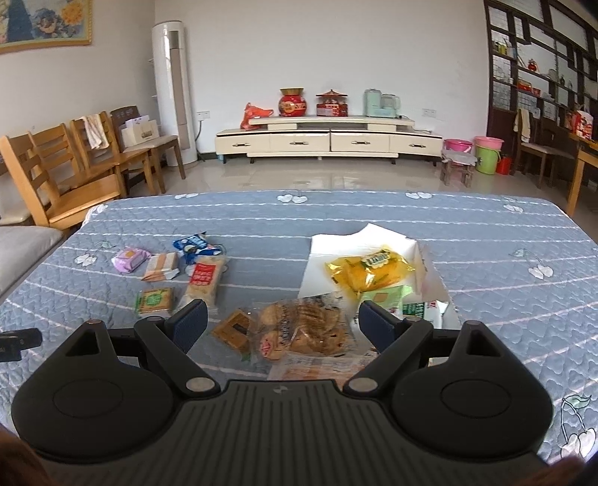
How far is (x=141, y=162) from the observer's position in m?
1.774

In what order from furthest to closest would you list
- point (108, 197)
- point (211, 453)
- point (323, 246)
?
point (108, 197), point (323, 246), point (211, 453)

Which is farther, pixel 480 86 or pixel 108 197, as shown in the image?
pixel 480 86

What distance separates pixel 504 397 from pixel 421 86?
8.920 ft

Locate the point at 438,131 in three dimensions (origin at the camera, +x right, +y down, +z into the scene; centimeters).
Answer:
(142.1, -104.5, 222.7)

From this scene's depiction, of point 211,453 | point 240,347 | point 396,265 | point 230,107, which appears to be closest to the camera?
point 211,453

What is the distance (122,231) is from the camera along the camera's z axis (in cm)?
49.9

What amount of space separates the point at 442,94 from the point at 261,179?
1847mm

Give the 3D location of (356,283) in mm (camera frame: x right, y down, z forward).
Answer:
(75, 44, 296)

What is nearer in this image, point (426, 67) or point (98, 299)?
point (98, 299)

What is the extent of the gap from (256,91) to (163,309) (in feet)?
8.138

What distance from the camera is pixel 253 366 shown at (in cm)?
24.2

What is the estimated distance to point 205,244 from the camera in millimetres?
394

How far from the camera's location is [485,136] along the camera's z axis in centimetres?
212.9

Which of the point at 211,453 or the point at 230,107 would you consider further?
the point at 230,107

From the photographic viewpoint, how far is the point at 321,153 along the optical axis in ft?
7.769

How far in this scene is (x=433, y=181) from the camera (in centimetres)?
193.3

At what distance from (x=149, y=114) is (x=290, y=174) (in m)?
1.443

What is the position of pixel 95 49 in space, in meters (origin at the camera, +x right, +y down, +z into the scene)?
(-1.449, -1.457, 1.344)

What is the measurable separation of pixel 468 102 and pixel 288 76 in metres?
1.721

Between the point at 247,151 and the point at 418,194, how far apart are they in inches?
83.37

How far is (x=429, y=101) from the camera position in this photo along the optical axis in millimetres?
2096

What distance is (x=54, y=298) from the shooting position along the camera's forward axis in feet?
1.072
